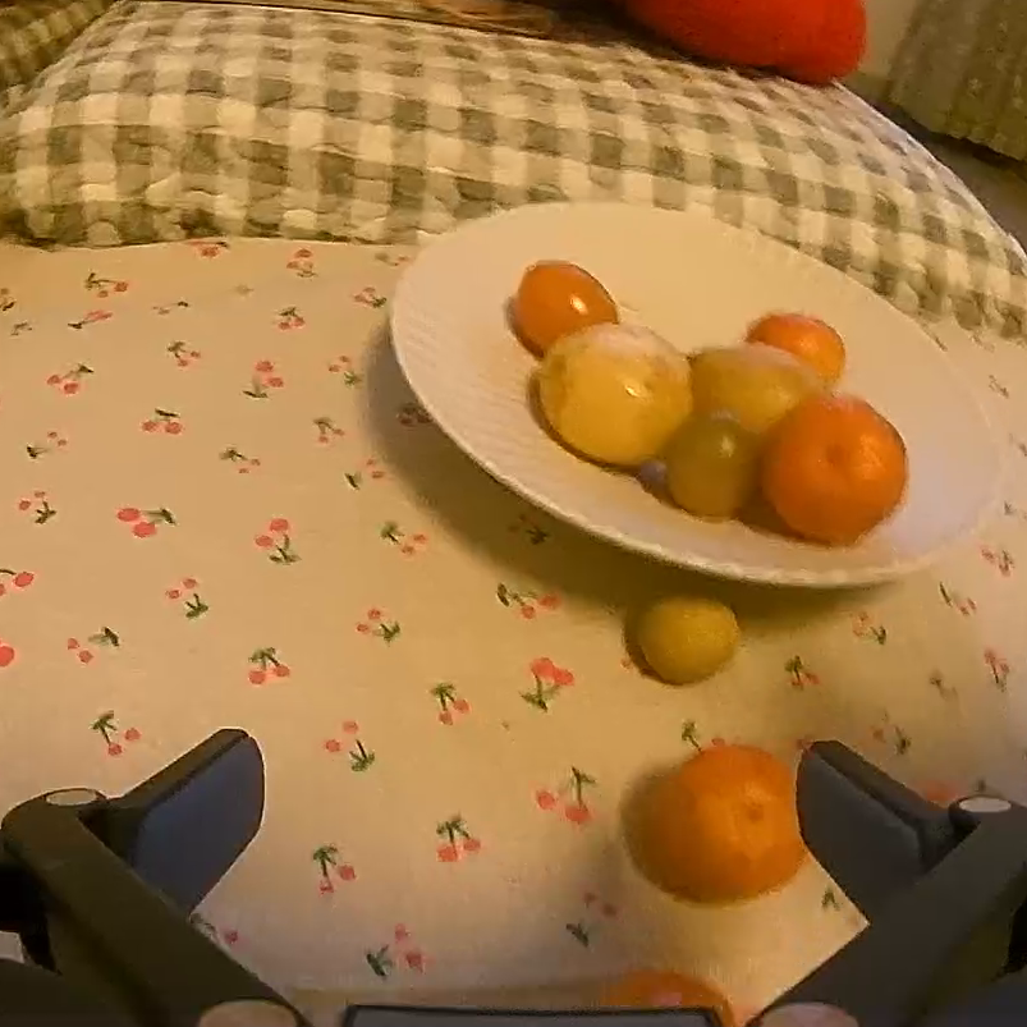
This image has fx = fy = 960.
**Question:** Holding the camera still, in which sideways direction must the white plate located at 688,244 be moved to be centred in the image?
1: right 2: left
**Answer:** 2: left

**Question:** With the cherry-print cloth located at 74,551 as the fixed target, is the white plate located at 688,244 moved down or up in the image?
1: up 2: down
**Answer:** 2: down

**Question:** Does the orange mandarin need to be pushed right or left to be horizontally centred in the photo?
1: left 2: right
**Answer:** 1: left

